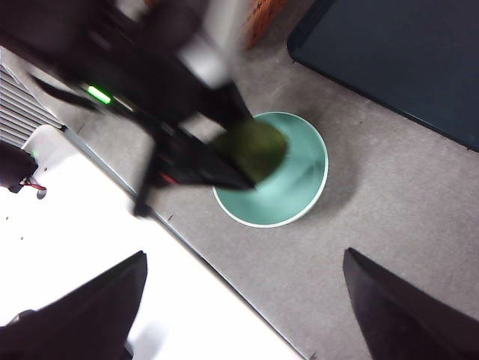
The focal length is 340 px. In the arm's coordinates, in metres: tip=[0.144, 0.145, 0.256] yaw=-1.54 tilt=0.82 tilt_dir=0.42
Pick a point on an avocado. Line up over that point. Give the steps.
Avocado: at (254, 148)
Where the gripper would land: (336, 292)
Gap right in the picture ≈ -0.028 m
Gap up in the picture ≈ 0.089 m
Picture right, in the arm's axes = (cos(yaw), sin(yaw)) = (cos(-1.54), sin(-1.54)) = (0.031, -1.000)
Picture up, in the arm's axes = (-sin(yaw), cos(yaw)) = (1.000, 0.031)
Move = gap right × picture right + gap up × picture up = -0.028 × (0.031, -1.000) + 0.089 × (1.000, 0.031) = (0.088, 0.031) m
New position = tip + move = (0.144, 0.145) + (0.088, 0.031) = (0.232, 0.176) m
Distance to move = √(0.088² + 0.031²) = 0.093 m
Lined up already (within 0.02 m)? 0.093 ≥ 0.02, so no
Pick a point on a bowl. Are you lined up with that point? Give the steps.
Bowl: at (299, 191)
Where the gripper would land: (336, 292)
Gap right in the picture ≈ -0.030 m
Gap up in the picture ≈ 0.106 m
Picture right, in the arm's axes = (cos(yaw), sin(yaw)) = (cos(-1.54), sin(-1.54)) = (0.031, -1.000)
Picture up, in the arm's axes = (-sin(yaw), cos(yaw)) = (1.000, 0.031)
Move = gap right × picture right + gap up × picture up = -0.030 × (0.031, -1.000) + 0.106 × (1.000, 0.031) = (0.105, 0.033) m
New position = tip + move = (0.144, 0.145) + (0.105, 0.033) = (0.249, 0.178) m
Distance to move = √(0.105² + 0.033²) = 0.110 m
Lined up (within 0.02 m)? 0.110 ≥ 0.02, so no
